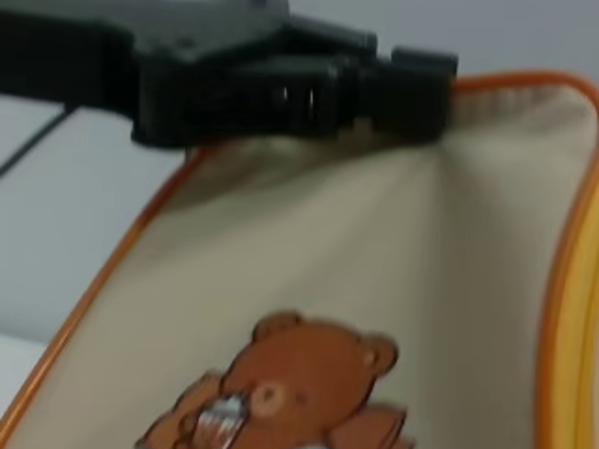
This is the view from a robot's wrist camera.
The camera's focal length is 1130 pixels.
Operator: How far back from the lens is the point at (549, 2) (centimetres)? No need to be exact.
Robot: 72
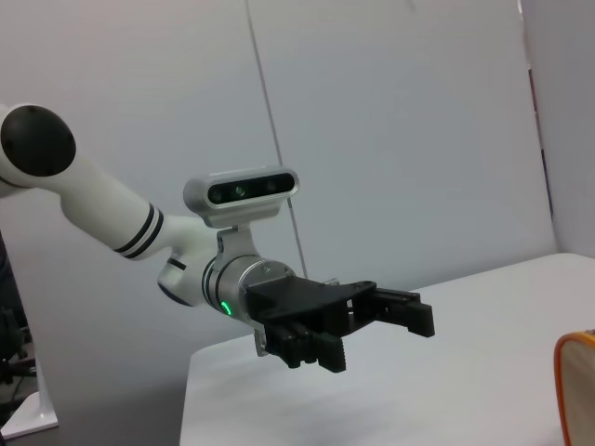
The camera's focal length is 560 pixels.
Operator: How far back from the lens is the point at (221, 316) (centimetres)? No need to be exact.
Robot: 88
